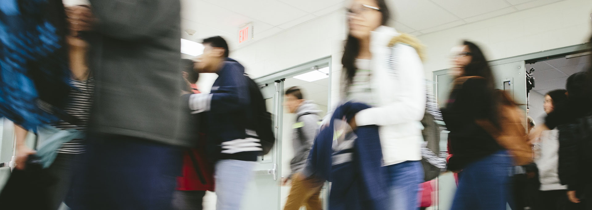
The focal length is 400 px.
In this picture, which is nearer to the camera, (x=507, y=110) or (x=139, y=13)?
(x=139, y=13)

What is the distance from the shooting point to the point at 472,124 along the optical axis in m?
1.81

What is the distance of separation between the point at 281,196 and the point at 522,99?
3424 millimetres

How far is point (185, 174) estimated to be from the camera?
6.37ft

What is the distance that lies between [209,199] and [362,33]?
529cm

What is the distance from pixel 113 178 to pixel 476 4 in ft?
15.9

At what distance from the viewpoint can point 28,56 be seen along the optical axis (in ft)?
2.30

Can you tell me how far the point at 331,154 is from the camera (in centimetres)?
162

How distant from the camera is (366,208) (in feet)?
4.33

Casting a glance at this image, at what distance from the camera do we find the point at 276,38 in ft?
20.2

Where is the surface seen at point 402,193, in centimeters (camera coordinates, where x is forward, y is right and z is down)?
(134, 36, 30)

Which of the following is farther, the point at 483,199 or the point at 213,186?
the point at 213,186

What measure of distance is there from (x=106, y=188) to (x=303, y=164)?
2409 mm

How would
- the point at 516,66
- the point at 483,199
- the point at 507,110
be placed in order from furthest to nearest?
the point at 516,66 → the point at 507,110 → the point at 483,199

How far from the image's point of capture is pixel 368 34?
1580 mm

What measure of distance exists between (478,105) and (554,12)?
11.5ft

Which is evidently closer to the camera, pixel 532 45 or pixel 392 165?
pixel 392 165

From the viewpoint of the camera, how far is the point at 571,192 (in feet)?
8.79

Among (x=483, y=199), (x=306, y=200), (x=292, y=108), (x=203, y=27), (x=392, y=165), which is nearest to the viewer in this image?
(x=392, y=165)

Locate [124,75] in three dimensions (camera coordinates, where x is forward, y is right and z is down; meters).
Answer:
(0.75, -0.32, -0.06)

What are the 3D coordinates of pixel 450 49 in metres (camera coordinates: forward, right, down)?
(5.38, 2.06, -0.75)

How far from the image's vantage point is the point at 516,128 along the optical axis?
185 centimetres

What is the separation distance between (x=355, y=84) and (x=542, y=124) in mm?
2816
